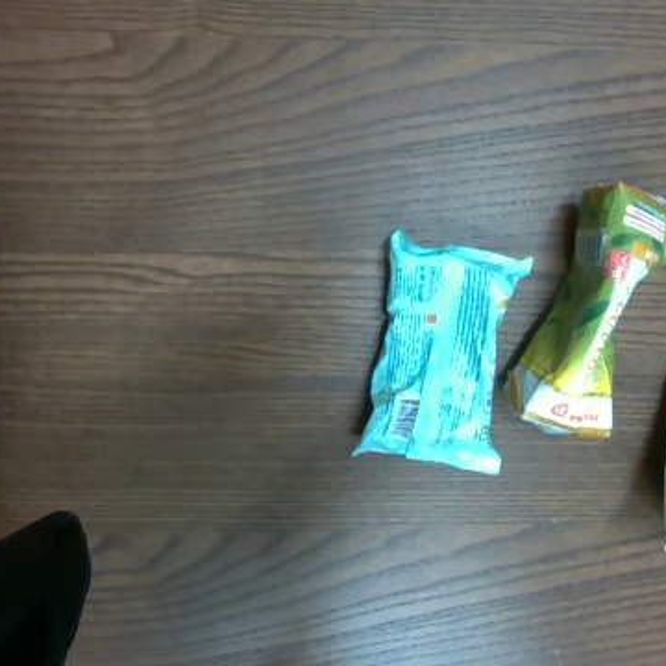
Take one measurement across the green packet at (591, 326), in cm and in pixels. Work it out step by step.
Physical span ≈ 12.9 cm
Endpoints: (547, 429), (648, 194)
Span in the image = √((648 − 547)² + (429 − 194)²) = 256 px
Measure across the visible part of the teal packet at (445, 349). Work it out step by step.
Physical span ≈ 11.9 cm
Endpoints: (427, 459), (463, 249)
Span in the image = √((463 − 427)² + (459 − 249)²) = 213 px
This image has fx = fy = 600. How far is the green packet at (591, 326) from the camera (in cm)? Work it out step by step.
Depth = focal length × physical span ÷ span in the image = 600 × 12.9 ÷ 256 = 30.2 cm
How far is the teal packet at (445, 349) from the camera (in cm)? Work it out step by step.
Depth = focal length × physical span ÷ span in the image = 600 × 11.9 ÷ 213 = 33.5 cm
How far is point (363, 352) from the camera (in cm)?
35.3
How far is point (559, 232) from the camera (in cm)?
35.7
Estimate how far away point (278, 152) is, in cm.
34.4
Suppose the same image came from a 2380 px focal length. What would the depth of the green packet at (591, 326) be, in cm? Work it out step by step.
Depth = focal length × physical span ÷ span in the image = 2380 × 12.9 ÷ 256 = 119.9 cm
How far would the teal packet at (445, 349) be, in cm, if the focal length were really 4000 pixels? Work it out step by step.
Depth = focal length × physical span ÷ span in the image = 4000 × 11.9 ÷ 213 = 223.5 cm
